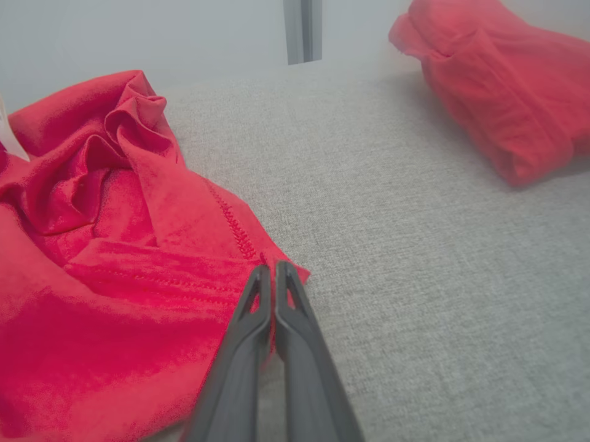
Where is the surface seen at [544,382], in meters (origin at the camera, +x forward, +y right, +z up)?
(0.098, 0.081, -0.052)

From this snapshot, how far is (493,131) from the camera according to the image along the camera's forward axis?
0.525 feet

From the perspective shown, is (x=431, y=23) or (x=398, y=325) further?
(x=431, y=23)

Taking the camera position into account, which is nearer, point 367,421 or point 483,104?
point 367,421

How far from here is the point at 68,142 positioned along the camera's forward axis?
0.152 m

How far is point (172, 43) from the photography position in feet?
1.763

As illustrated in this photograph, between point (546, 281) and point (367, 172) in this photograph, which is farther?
point (367, 172)

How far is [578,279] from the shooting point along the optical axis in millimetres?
123

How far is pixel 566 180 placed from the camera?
6.41 inches

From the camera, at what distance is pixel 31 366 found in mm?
90

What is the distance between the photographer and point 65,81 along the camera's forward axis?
1.743 feet

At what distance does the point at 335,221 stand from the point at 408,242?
0.034 m

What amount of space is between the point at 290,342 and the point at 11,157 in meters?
0.168

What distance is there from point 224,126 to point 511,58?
0.171 meters

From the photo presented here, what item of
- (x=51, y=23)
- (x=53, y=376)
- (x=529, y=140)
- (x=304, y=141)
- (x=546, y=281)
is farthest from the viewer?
(x=51, y=23)

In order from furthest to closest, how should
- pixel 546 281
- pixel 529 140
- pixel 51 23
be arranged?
pixel 51 23 > pixel 529 140 > pixel 546 281

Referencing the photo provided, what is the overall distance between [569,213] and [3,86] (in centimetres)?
78.4

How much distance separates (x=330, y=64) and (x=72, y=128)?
0.239 metres

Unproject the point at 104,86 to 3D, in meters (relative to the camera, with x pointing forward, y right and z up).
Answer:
(0.173, -0.111, 0.078)

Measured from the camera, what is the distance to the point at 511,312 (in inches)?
4.52

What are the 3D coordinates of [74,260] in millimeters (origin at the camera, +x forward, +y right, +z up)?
(107, -84, -15)

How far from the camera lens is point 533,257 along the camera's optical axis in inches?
5.16

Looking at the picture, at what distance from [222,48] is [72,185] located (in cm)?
51.3
